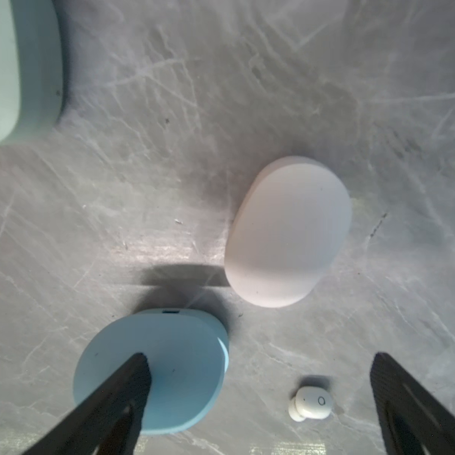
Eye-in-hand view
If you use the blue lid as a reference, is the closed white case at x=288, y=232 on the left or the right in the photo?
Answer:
right
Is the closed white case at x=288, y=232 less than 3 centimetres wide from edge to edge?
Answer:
nope
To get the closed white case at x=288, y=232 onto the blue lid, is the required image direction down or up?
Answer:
down
